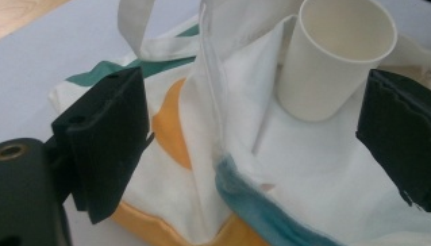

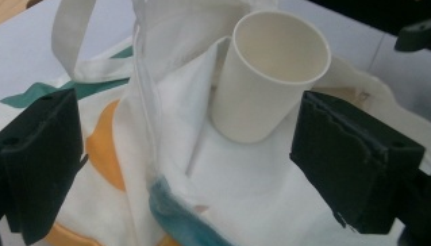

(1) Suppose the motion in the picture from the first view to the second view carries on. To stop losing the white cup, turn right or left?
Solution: Left.
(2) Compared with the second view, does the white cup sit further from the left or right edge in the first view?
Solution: Left.
